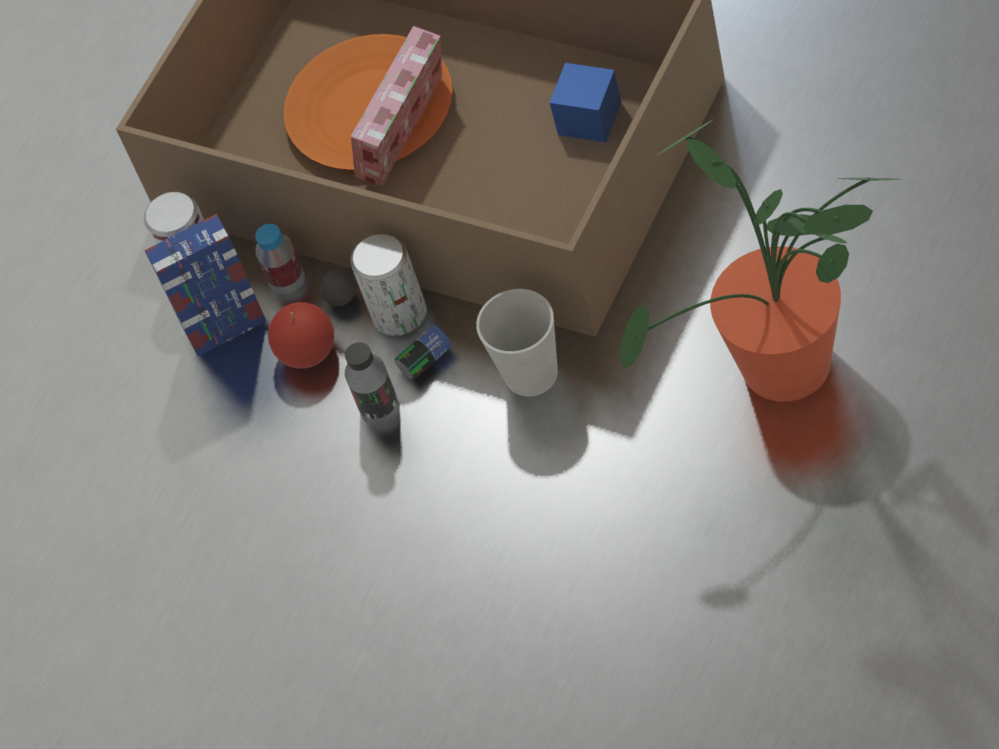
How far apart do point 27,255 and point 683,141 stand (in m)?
0.82

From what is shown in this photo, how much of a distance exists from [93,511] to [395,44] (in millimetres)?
725

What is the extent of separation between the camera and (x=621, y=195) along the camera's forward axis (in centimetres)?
306.5

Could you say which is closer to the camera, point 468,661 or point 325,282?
point 468,661

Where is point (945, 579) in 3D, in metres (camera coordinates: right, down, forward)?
(0.474, 0.218, 2.857)

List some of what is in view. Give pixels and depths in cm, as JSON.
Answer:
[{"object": "can", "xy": [389, 284], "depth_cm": 307.2}, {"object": "bottle", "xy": [370, 385], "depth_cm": 302.9}]

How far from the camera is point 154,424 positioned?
3.15 m

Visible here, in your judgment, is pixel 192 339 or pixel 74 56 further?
pixel 74 56

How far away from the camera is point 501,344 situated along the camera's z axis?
3.08m

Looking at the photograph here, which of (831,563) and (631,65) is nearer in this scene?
(831,563)

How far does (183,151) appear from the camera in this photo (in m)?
3.17

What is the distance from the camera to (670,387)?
3.05 meters

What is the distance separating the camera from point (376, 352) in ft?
10.35

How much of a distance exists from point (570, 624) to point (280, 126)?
821 mm

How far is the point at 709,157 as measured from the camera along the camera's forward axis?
271.9cm

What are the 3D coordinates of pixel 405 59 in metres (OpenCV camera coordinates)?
(-0.114, -0.380, 3.244)

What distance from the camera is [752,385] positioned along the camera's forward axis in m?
3.01

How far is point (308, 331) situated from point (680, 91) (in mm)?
519
